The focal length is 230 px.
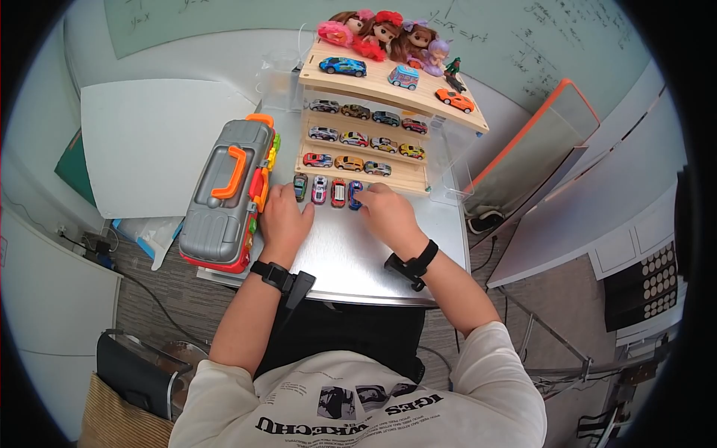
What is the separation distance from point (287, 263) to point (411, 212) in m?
0.23

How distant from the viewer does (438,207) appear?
21.69 inches

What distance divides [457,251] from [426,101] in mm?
358

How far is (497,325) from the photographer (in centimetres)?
30.2

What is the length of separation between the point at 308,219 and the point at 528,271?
1.36 meters

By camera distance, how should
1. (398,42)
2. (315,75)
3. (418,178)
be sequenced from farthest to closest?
(418,178), (398,42), (315,75)

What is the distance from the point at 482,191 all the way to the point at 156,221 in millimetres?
1948

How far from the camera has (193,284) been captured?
3.199ft

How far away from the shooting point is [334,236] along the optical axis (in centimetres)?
45.8

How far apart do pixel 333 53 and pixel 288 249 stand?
0.35 m

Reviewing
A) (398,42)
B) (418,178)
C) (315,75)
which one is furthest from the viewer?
(418,178)

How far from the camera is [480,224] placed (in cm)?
142.2

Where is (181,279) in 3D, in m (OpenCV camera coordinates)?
(-0.864, 0.292, 0.973)

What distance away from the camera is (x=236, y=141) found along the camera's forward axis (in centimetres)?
34.3

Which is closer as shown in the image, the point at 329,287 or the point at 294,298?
the point at 294,298

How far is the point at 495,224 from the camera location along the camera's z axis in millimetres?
1451

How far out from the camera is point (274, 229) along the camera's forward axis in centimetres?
37.5

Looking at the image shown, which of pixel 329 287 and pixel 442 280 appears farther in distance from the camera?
pixel 329 287

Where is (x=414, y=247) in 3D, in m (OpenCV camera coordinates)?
(0.115, 0.037, 0.358)

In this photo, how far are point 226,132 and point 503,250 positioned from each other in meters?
1.88

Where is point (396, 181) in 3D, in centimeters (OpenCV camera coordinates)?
(12.5, -10.2, 53.2)

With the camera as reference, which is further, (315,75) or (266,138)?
(266,138)

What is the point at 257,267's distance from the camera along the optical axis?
361mm
